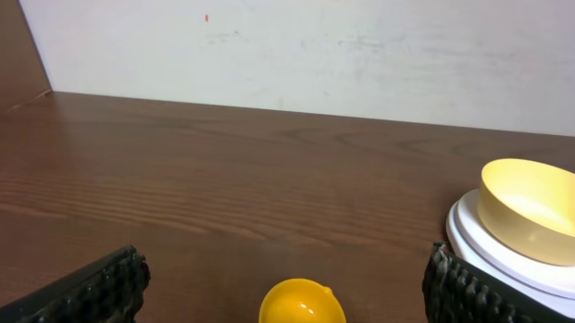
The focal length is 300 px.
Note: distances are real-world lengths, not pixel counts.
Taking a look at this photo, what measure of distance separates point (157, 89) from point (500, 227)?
2.017 feet

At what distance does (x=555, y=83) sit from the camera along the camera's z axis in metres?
0.547

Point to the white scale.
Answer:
[508,264]

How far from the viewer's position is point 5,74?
1.781 feet

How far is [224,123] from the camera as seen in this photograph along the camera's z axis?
0.554m

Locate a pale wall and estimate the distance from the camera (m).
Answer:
(314, 50), 0.552 m

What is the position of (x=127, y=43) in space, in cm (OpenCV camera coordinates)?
(-30.8, -22.6, 57.5)

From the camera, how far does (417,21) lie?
0.513m

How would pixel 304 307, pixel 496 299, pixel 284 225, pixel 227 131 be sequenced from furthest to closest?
pixel 227 131 → pixel 284 225 → pixel 304 307 → pixel 496 299

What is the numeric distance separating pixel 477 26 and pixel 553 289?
43.5 cm

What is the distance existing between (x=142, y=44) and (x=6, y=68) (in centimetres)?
23.9

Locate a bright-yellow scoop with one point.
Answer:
[302,305]

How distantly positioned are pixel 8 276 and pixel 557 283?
0.482m

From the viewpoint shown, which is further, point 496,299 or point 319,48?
point 319,48

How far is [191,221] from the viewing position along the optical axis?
33.7 centimetres

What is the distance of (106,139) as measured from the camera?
480 mm

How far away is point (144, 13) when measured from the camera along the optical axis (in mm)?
544

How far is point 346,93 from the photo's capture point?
1.934ft

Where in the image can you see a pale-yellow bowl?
[533,209]

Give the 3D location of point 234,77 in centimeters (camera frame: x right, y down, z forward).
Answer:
(-10.4, -16.6, 59.2)
